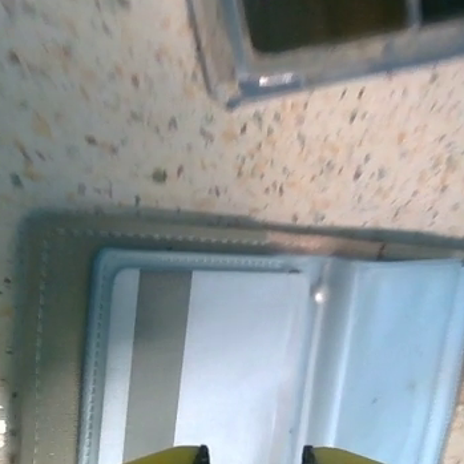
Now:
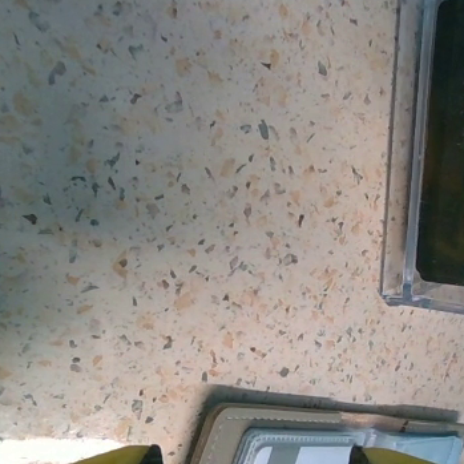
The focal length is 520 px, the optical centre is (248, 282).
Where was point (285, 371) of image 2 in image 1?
[160, 175]
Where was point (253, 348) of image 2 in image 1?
[91, 140]
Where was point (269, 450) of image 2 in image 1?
[139, 274]
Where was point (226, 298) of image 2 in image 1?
[14, 59]
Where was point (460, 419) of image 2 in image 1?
out of view
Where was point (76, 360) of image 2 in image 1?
out of view
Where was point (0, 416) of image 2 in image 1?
out of view
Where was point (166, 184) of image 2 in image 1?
out of view
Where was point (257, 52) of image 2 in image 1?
out of view
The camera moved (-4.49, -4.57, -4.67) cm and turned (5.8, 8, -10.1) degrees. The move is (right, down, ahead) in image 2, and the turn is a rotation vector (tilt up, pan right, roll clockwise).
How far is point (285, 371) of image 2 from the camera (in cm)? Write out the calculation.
Same point in image 1: (160, 175)
Lens distortion: small
Corrected for the turn = (160, 175) rotated by (-5.8, -8, 10.1) degrees = (102, 206)
Disparity in x = 102 - 285 = -183 px
Pixels from centre = 102 - 248 = -146 px
Depth = (focal length * move right - pixels from centre * move ahead) / disparity = (520 * (-4.49) - (-146) * (-4.67)) / (-183) = (-2334.8 - 681.82) / (-183) = -3016.62 / (-183) = 16.5 cm
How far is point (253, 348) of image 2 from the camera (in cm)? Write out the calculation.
Same point in image 1: (91, 140)
Lens distortion: small
Corrected for the turn = (91, 140) rotated by (-5.8, -8, 10.1) degrees = (37, 157)
Disparity in x = 37 - 253 = -216 px
Pixels from centre = 37 - 248 = -211 px
Depth = (focal length * move right - pixels from centre * move ahead) / disparity = (520 * (-4.49) - (-211) * (-4.67)) / (-216) = (-2334.8 - 985.37) / (-216) = -3320.17 / (-216) = 15.4 cm
